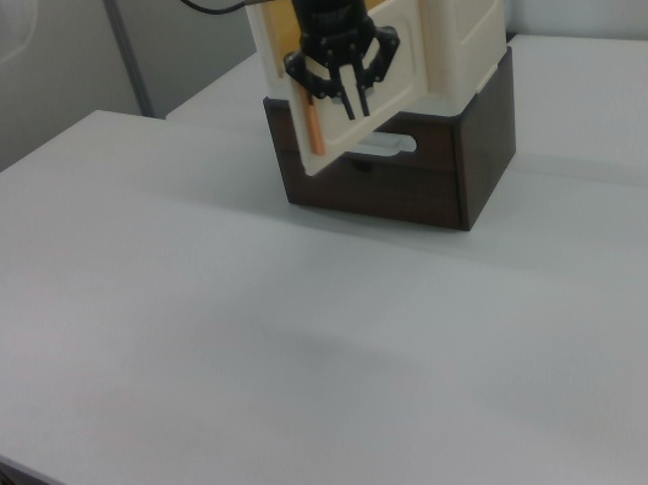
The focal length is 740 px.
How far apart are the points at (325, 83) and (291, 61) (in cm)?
5.1
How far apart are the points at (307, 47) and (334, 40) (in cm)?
3.0
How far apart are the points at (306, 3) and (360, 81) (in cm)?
12.3
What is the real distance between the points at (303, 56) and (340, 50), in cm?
4.1
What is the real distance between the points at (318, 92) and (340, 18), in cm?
10.6
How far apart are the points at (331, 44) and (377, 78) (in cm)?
7.0
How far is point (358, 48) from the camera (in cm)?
80.8
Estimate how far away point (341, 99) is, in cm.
86.0
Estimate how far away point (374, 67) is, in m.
0.853
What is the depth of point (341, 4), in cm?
75.3
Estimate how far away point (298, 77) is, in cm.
82.3
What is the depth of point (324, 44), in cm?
80.5
